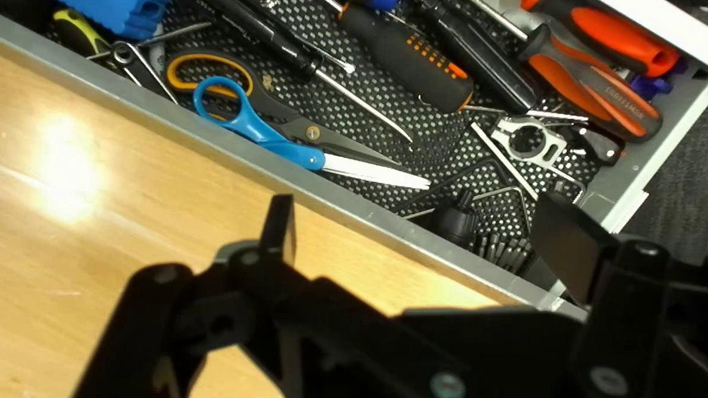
Q1. For this image, determine the depth of the surface at (187, 26).
A1. 33 centimeters.

Q2. For this image, determine the depth of the blue block at (117, 8).
A2. 29 centimeters.

Q3. For this image, determine the depth of the surface at (275, 131).
A3. 33 centimeters.

Q4. For this image, determine the depth of the surface at (544, 164).
A4. 35 centimeters.

Q5. For this image, determine the depth of the surface at (227, 127).
A5. 32 centimeters.

Q6. For this image, determine the depth of the surface at (92, 44).
A6. 32 centimeters.

Q7. Please tell me the depth of the surface at (430, 280) as seen from the camera.
A7. 30 centimeters.

Q8. Tell me the distance from the viewpoint to the surface at (554, 35).
A8. 31 centimeters.

